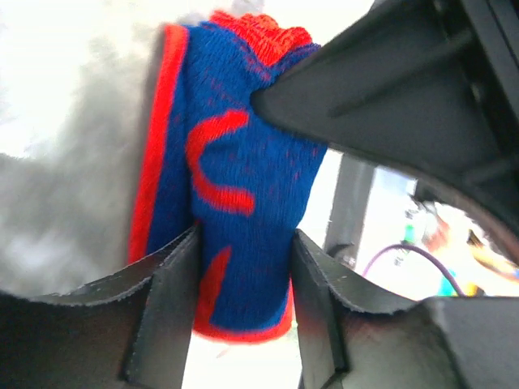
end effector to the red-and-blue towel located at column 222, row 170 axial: 6 mm
